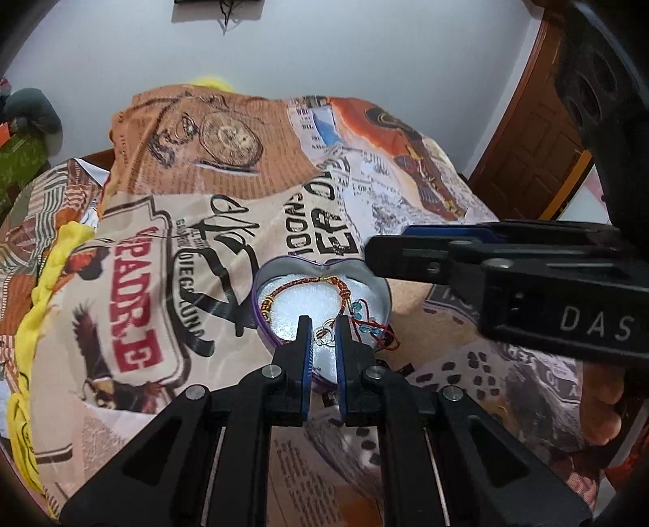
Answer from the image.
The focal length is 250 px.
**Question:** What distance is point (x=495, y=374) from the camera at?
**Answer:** 5.6 inches

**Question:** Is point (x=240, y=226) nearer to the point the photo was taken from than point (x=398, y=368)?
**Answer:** no

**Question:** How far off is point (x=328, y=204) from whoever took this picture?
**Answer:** 10.8 inches

